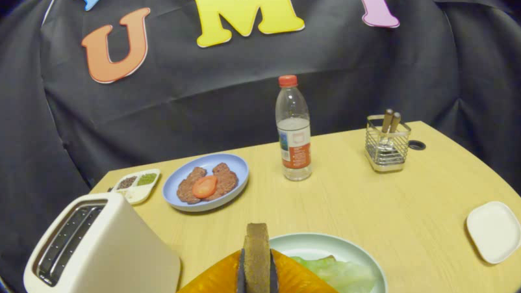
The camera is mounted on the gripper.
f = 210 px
which is nearer, the blue plate at x=206, y=162 or the toaster at x=102, y=264
the toaster
Confirm or deny: the bottle at x=290, y=106 is wider than 2cm.
yes
